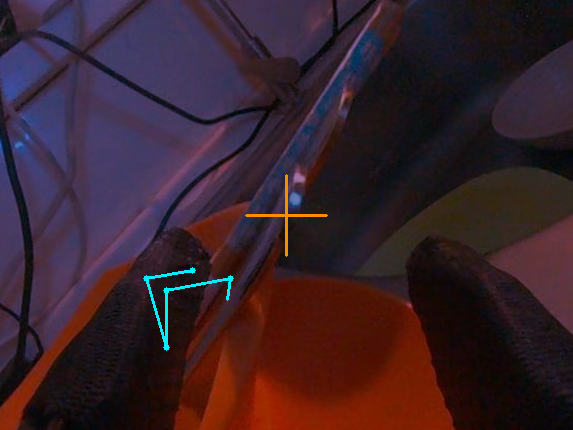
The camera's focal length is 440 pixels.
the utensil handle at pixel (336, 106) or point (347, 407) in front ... utensil handle at pixel (336, 106)
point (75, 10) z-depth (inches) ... 16.6
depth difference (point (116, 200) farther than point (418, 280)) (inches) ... 14.7
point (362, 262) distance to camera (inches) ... 19.1
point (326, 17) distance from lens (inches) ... 24.3
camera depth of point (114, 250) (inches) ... 18.5
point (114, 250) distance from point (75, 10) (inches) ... 9.5
